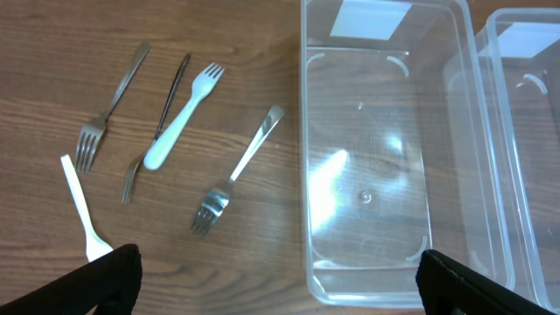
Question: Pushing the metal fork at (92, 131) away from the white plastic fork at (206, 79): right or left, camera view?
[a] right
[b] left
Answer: b

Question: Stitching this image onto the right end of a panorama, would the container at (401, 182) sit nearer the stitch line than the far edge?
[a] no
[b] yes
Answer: a

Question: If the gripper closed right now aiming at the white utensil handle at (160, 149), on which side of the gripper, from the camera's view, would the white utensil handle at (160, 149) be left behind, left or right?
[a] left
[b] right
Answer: a

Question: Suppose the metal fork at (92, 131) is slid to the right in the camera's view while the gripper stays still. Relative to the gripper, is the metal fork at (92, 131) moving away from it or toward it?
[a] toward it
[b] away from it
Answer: a

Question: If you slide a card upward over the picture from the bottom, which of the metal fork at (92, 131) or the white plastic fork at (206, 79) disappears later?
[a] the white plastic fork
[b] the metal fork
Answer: a

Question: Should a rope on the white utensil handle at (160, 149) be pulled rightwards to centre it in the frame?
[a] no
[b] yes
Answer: b

